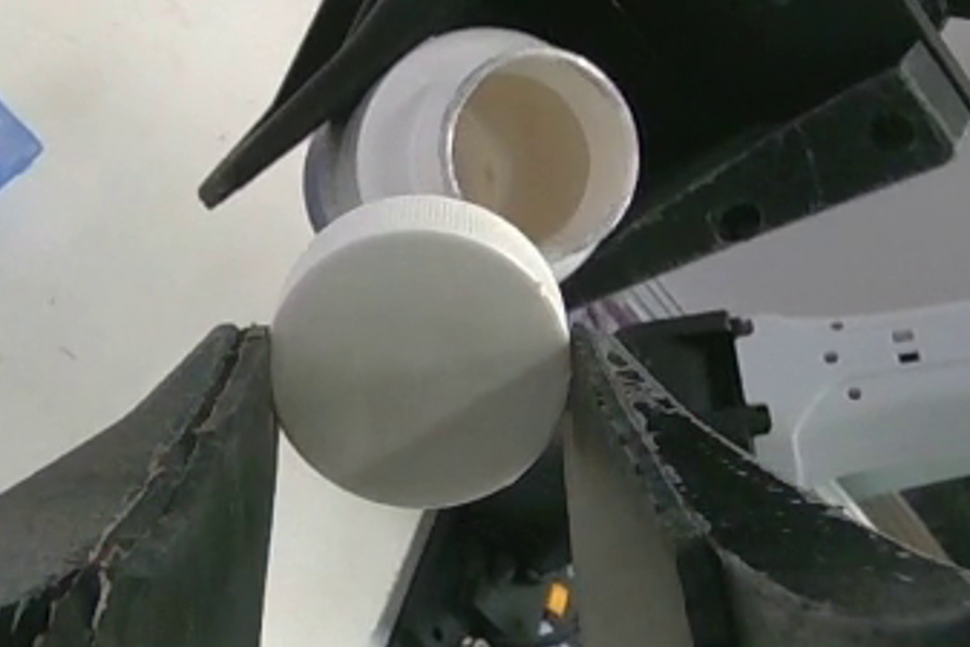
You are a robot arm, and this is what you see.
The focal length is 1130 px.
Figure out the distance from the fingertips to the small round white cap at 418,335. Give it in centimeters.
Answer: 1.3
